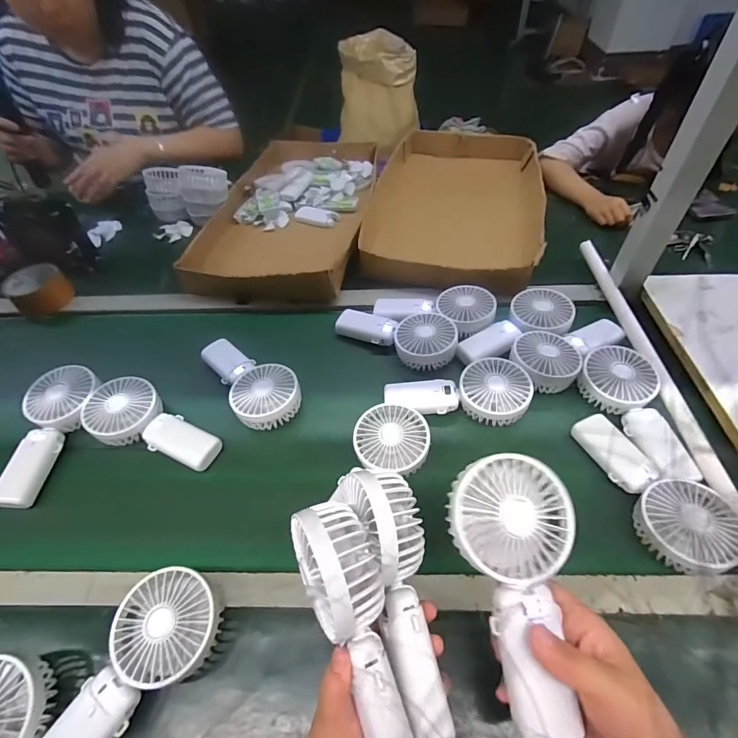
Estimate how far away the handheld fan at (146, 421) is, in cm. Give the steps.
Edge pixels: (97, 386), (203, 471)
Physical size ≈ 17.5 cm
Size in pixels = √((203 - 97)² + (471 - 386)²) = 136 px
Focal length ≈ 410 px
Distance from the camera = focal length × physical size / size in pixels = 410 × 17.5 / 136 = 52.8 cm
